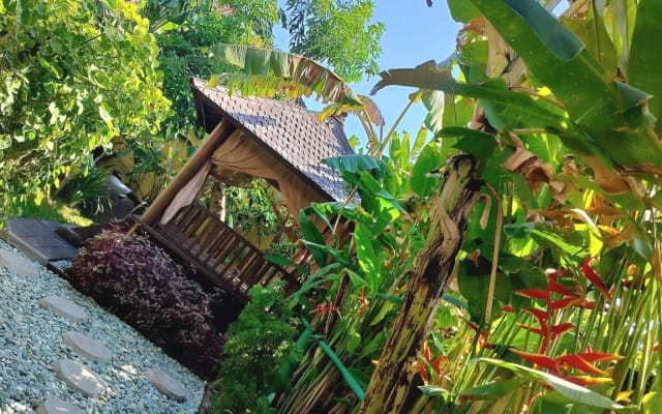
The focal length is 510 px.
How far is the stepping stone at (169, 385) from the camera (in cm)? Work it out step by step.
Endpoints: (146, 371), (186, 398)
Real size ≈ 33.7 cm
Size in pixels = √((186 - 146)² + (398 - 371)²) = 48 px
Distance from the camera = focal length × real size / size in pixels = 510 × 33.7 / 48 = 358.1 cm
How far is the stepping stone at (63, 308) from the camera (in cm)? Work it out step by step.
Endpoints: (40, 299), (87, 317)
Real size ≈ 38.9 cm
Size in pixels = √((87 - 40)² + (317 - 299)²) = 50 px
Distance from the camera = focal length × real size / size in pixels = 510 × 38.9 / 50 = 396.8 cm
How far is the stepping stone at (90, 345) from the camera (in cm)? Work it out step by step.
Endpoints: (62, 335), (112, 358)
Real size ≈ 36.9 cm
Size in pixels = √((112 - 62)² + (358 - 335)²) = 55 px
Distance from the camera = focal length × real size / size in pixels = 510 × 36.9 / 55 = 342.2 cm
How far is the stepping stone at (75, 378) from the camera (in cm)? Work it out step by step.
Endpoints: (56, 360), (101, 395)
Real size ≈ 32.2 cm
Size in pixels = √((101 - 56)² + (395 - 360)²) = 57 px
Distance from the camera = focal length × real size / size in pixels = 510 × 32.2 / 57 = 288.1 cm
